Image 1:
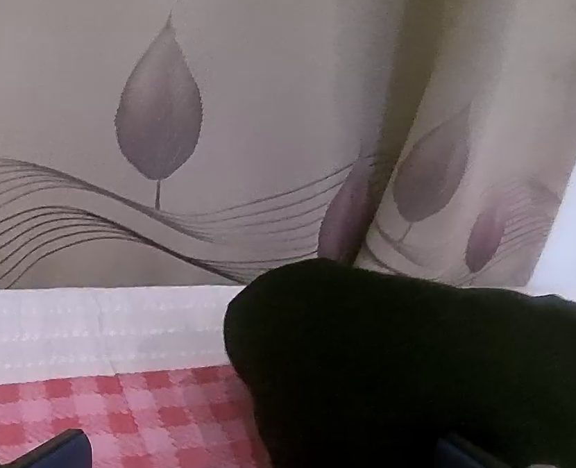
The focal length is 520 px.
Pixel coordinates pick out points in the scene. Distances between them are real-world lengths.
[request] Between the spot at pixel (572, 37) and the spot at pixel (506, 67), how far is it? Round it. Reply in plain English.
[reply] Best guess: 10 centimetres.
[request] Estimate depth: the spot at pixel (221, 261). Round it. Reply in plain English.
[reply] About 34 centimetres.
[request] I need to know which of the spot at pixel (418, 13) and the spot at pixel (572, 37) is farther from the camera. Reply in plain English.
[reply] The spot at pixel (572, 37) is more distant.
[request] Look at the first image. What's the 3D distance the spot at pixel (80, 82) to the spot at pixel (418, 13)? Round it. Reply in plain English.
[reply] Best guess: 22 centimetres.
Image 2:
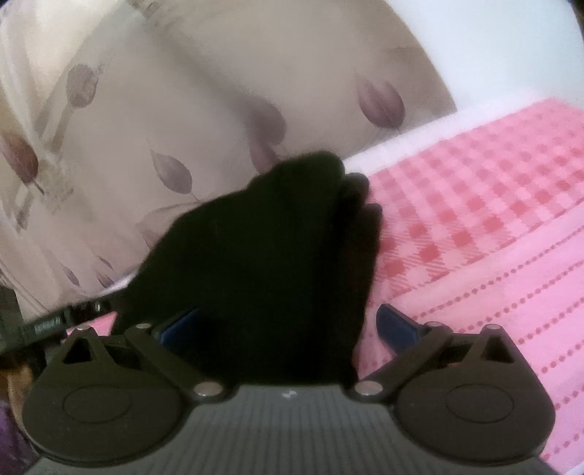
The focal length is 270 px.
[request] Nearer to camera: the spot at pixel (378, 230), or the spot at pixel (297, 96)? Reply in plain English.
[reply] The spot at pixel (378, 230) is in front.
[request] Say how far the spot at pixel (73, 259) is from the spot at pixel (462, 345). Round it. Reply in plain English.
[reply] Close to 75 centimetres.
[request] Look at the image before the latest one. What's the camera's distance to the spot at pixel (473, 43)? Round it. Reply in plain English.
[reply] 31 centimetres or so.
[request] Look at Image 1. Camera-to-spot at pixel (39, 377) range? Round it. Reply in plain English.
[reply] Close to 22 centimetres.
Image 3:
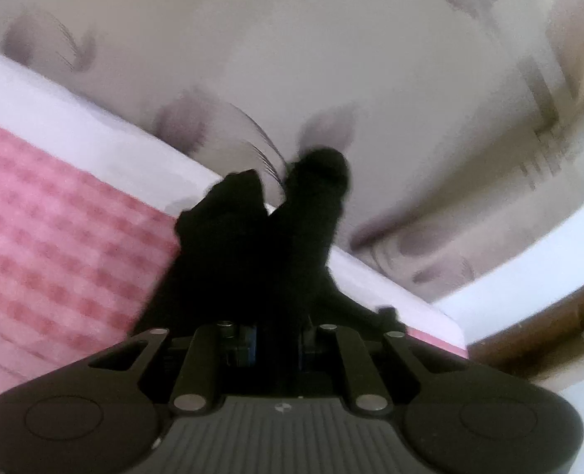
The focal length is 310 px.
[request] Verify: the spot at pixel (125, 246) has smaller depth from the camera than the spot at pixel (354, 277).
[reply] yes
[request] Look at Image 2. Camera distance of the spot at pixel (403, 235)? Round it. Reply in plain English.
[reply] Somewhere near 19 centimetres.
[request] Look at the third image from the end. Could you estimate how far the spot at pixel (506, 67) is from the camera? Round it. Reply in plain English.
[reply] 35 centimetres from the camera.
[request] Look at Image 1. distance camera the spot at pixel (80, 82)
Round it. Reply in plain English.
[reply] Somewhere near 25 centimetres.
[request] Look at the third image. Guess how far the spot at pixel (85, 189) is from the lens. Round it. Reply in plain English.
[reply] Close to 22 centimetres.
